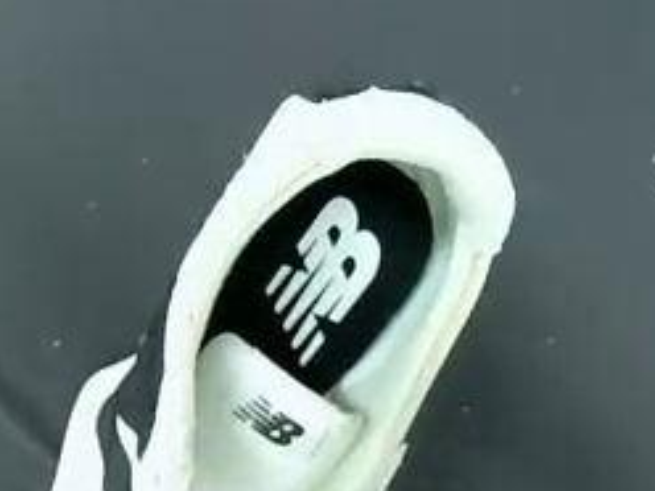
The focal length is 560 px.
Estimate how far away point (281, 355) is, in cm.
20.3
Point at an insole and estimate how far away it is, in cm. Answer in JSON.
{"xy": [331, 267], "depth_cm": 19.3}
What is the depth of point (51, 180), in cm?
23.2
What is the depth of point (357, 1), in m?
0.212
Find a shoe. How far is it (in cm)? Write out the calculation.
Location: (231, 452)
Edges: (167, 307), (394, 466)
Apparent span = sqrt((394 - 167)^2 + (466 - 307)^2) = 277 px
True span: about 8.5 cm
Depth = focal length * true span / apparent span = 560 * 8.5 / 277 = 17.2 cm
